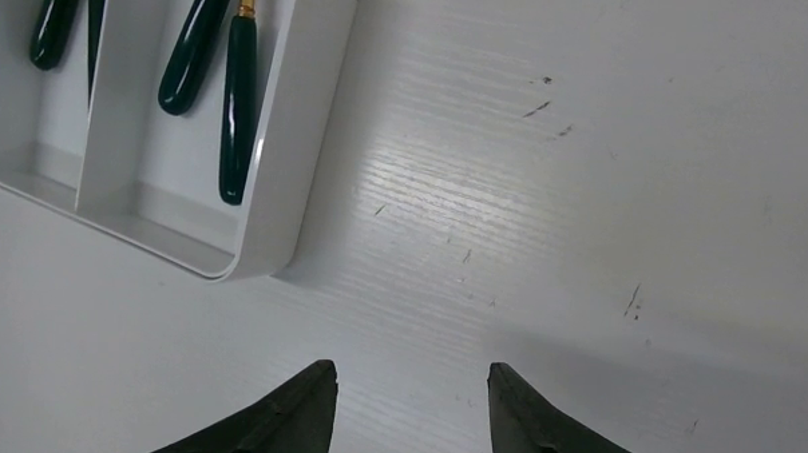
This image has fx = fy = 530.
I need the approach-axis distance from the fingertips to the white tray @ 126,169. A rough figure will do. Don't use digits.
Six inches.
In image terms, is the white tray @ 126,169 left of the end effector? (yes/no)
Yes.
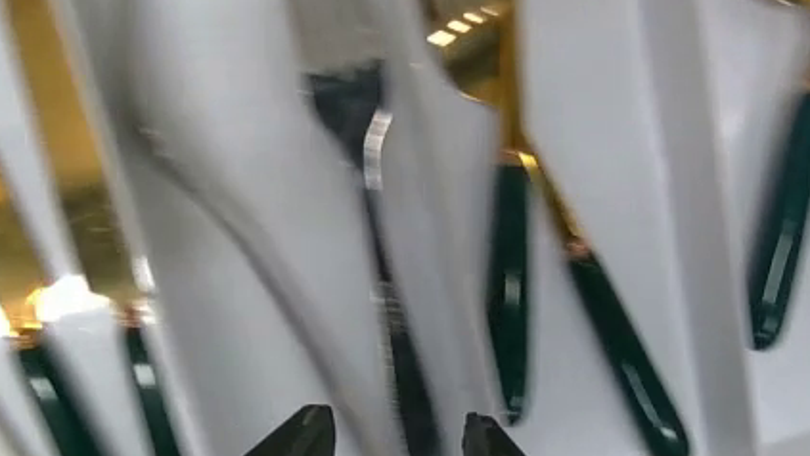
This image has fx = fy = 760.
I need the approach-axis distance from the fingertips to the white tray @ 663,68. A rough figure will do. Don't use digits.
Five inches.
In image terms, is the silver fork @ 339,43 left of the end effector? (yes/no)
Yes.
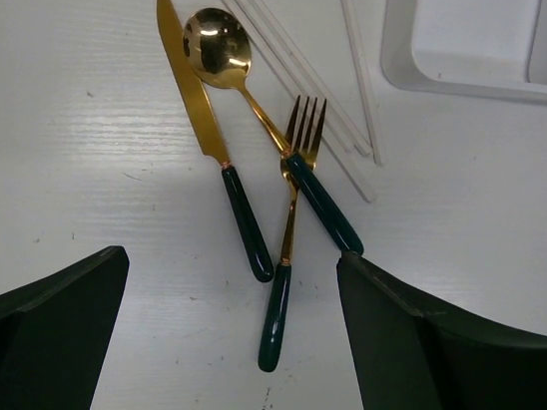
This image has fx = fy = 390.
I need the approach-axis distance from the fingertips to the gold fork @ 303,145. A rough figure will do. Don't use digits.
Five inches.
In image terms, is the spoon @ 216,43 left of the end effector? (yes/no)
Yes.
